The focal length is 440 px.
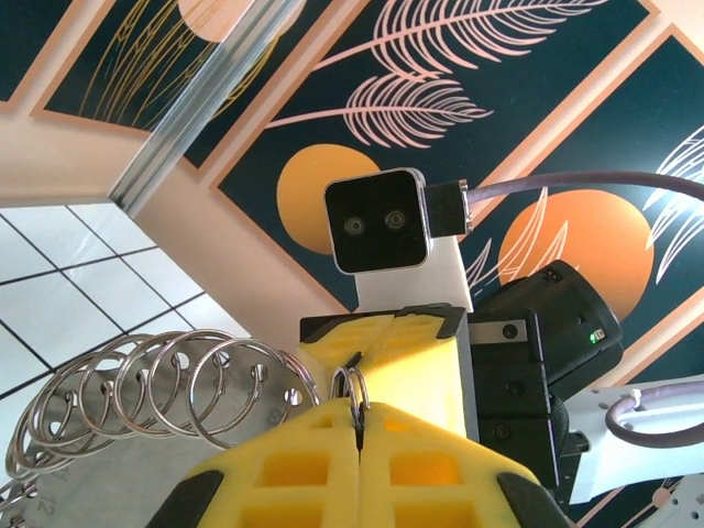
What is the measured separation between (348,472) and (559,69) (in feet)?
2.322

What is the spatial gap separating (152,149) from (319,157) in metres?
0.268

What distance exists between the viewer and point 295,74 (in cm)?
67.3

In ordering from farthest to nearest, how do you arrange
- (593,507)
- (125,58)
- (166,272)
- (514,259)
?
(593,507) > (514,259) > (166,272) > (125,58)

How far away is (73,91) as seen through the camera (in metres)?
0.486

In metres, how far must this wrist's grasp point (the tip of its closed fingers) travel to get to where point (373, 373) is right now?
0.016

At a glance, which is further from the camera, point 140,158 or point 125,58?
point 140,158

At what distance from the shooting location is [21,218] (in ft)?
1.608

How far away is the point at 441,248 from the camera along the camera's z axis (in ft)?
0.619

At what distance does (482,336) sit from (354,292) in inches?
21.42

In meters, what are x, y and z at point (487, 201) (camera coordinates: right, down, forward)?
(0.213, -0.100, 0.670)

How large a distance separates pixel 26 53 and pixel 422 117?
1.600ft

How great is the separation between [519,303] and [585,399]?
0.114 metres

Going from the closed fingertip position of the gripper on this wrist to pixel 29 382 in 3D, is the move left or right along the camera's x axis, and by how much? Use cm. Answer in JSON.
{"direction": "left", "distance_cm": 26.5}

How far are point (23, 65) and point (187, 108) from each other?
10.80 inches

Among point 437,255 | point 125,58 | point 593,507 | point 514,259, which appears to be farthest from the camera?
point 593,507

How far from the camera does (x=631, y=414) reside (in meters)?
0.287

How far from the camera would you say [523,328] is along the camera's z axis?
180 millimetres

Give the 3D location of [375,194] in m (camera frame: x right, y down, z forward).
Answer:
(0.011, -0.031, 0.187)

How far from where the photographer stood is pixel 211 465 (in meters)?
0.066

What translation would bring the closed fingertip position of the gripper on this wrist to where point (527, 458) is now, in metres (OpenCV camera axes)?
(0.064, 0.037, 0.066)

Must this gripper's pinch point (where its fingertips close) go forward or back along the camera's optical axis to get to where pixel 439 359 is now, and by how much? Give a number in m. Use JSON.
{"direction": "forward", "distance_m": 0.025}

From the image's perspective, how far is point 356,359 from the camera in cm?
11.7

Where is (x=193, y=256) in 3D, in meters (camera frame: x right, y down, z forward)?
(-0.270, -0.016, 0.747)

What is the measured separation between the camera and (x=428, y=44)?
2.098 ft

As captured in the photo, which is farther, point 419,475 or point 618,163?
point 618,163

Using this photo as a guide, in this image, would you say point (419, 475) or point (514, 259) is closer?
point (419, 475)
